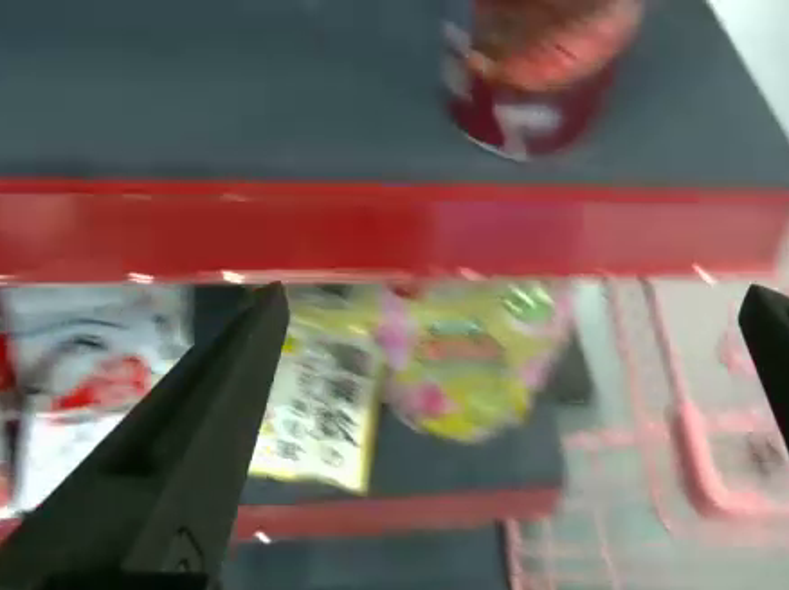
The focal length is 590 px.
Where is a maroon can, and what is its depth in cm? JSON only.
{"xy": [534, 47], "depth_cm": 20.3}
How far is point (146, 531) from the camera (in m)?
0.07
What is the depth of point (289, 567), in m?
0.89
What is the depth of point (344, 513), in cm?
57.7
